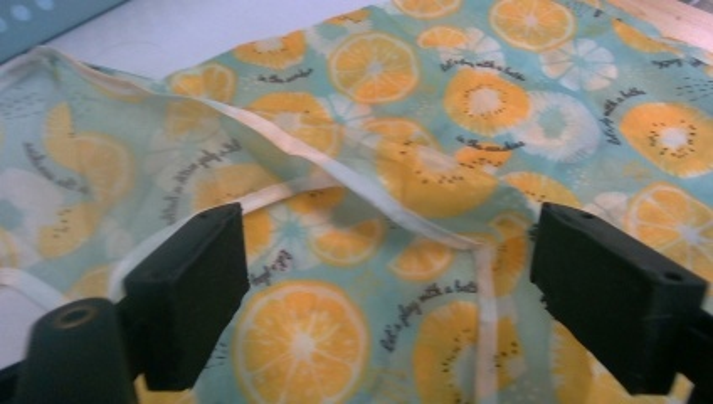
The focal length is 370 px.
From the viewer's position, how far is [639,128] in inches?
7.46

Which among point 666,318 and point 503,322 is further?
point 503,322

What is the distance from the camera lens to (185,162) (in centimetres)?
18.0

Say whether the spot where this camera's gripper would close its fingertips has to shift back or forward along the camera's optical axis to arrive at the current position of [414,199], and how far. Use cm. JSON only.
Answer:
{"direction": "forward", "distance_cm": 4.3}

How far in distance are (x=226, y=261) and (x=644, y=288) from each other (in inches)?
3.35

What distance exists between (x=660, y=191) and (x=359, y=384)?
0.164m

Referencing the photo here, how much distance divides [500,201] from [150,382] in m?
0.134

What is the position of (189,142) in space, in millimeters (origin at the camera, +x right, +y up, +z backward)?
(-83, 30, -182)

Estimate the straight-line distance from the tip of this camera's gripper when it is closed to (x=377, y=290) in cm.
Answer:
5.2

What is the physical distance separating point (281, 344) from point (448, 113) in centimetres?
14.3

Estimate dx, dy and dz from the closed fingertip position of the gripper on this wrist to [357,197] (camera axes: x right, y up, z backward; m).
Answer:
(-0.008, 0.008, -0.062)

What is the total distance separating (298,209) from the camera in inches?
6.90

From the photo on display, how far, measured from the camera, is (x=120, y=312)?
64mm

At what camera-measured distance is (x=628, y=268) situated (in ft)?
0.224

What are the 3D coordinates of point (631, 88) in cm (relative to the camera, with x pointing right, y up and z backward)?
(15.3, 6.3, -20.2)

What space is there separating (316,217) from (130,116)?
0.376 feet

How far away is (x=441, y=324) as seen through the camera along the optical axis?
14.6 cm

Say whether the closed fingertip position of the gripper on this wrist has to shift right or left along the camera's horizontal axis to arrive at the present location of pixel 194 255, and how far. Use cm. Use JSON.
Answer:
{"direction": "left", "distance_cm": 4.1}

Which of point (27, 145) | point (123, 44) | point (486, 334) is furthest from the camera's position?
point (123, 44)

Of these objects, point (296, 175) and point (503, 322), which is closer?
point (503, 322)

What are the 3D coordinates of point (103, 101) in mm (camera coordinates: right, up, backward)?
(-138, 54, -198)

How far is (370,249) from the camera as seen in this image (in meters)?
0.163

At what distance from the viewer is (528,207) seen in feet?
0.500

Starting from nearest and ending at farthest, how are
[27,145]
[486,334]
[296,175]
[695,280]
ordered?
[695,280] < [486,334] < [296,175] < [27,145]

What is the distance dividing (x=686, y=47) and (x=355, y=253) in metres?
0.256

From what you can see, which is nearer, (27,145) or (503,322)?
(503,322)

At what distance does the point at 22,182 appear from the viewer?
0.184 meters
